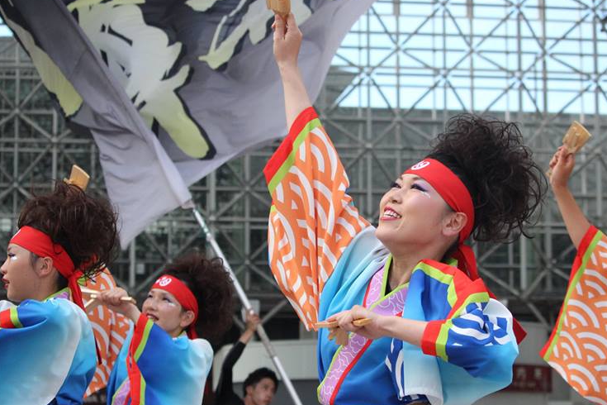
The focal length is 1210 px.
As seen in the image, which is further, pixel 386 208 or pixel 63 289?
pixel 63 289

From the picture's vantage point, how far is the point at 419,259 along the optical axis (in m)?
2.96

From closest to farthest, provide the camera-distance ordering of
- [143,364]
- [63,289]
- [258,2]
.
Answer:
[63,289]
[143,364]
[258,2]

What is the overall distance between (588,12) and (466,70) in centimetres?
236

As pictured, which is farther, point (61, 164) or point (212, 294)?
point (61, 164)

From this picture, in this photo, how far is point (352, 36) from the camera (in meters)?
19.4

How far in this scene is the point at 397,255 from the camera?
2.97 metres

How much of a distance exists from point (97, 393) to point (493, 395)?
26.1 ft

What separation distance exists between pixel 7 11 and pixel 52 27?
0.28 m

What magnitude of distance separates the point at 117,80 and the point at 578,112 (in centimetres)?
1445

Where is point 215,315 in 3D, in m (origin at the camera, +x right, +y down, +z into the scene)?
(-0.43, 0.55, 5.92)

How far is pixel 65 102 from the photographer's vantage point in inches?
276

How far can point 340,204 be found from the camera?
126 inches

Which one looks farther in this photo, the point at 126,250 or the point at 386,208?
the point at 126,250

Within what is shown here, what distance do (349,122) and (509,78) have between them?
2.73 m

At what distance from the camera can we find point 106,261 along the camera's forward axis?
4161mm

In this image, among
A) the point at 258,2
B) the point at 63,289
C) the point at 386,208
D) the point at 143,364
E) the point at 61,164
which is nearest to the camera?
the point at 386,208

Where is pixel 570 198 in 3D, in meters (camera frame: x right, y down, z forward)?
(1.15, -0.02, 5.18)

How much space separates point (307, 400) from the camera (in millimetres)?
11959

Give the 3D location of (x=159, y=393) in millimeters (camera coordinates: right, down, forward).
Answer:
(-591, 783, 4963)

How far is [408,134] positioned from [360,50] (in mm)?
1612

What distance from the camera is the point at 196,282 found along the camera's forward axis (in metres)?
5.86

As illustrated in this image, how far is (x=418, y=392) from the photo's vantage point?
2689 mm
